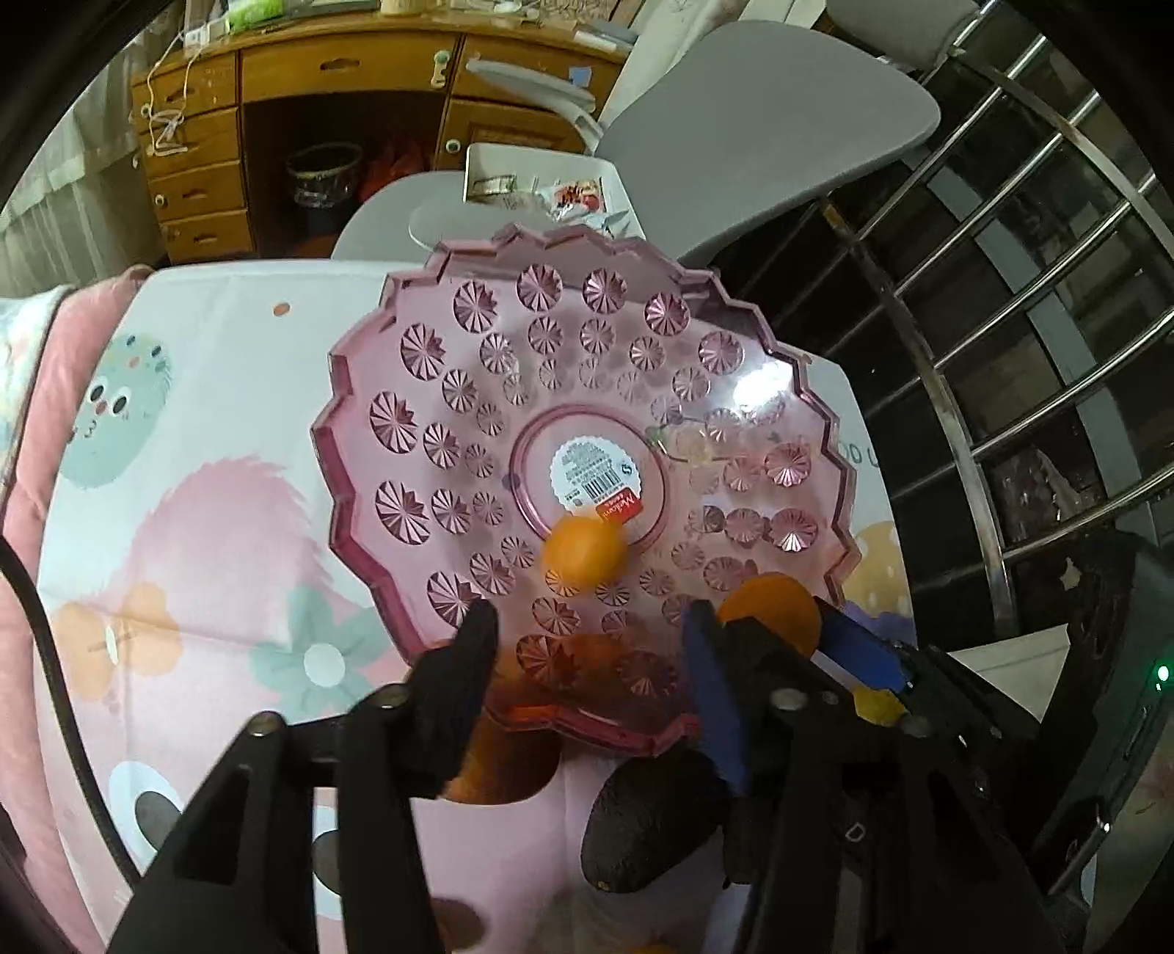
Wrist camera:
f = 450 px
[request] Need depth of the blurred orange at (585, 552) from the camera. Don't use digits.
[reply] two hundred five millimetres
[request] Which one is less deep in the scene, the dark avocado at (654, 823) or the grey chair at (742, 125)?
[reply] the dark avocado
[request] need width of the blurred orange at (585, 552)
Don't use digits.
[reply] thirty-nine millimetres
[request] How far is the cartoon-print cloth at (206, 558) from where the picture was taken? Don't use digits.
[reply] one hundred sixty-eight millimetres
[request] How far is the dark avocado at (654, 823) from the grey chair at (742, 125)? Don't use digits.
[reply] six hundred twenty-four millimetres
